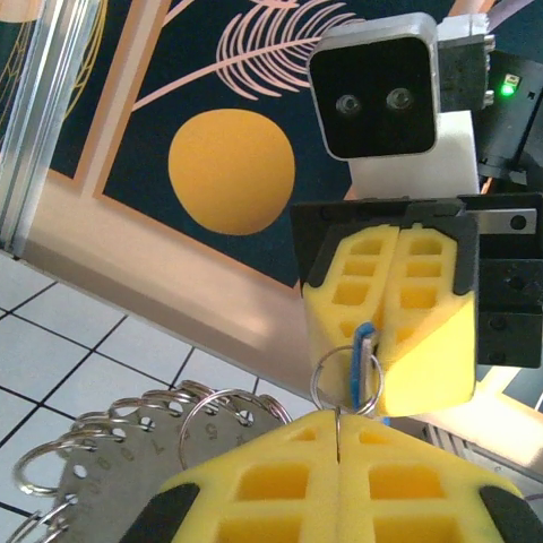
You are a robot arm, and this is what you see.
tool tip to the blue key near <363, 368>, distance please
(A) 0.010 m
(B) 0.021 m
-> B
